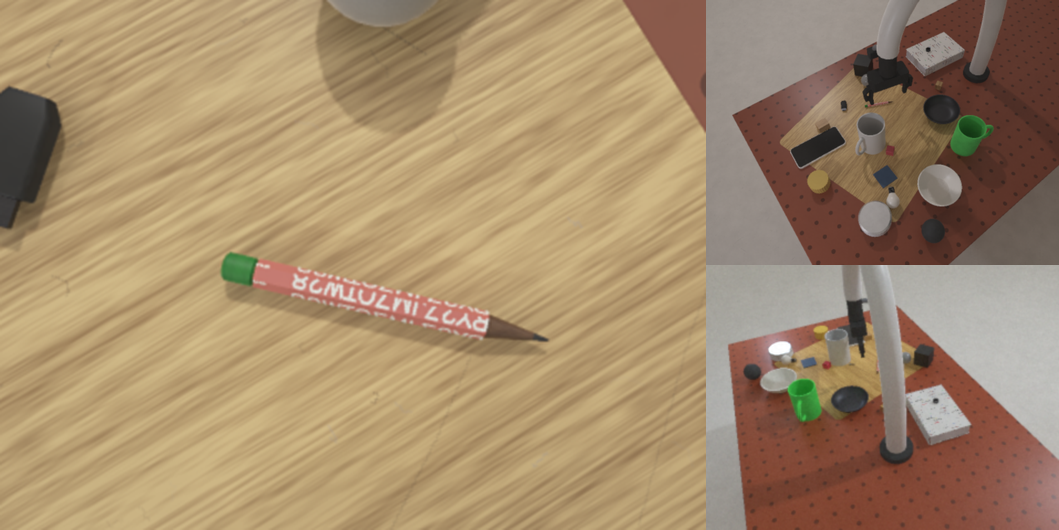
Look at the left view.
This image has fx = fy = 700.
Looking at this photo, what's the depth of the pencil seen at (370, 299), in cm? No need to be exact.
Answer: 20 centimeters
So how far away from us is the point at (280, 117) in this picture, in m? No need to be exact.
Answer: 0.21 meters
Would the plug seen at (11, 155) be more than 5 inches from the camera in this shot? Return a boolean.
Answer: true
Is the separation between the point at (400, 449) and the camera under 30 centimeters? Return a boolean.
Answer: true
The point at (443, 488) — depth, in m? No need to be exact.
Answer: 0.21 meters
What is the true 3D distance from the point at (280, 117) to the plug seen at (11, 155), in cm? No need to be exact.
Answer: 8 centimeters
